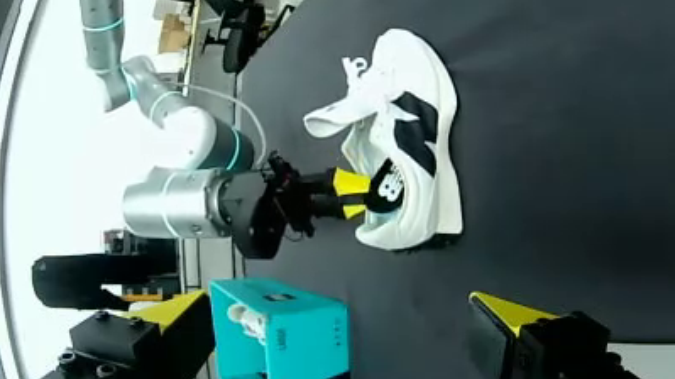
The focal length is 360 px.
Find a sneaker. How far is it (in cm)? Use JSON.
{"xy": [398, 109], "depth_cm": 40.7}
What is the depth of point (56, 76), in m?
2.582
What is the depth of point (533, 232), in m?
0.325
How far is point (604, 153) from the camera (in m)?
0.264
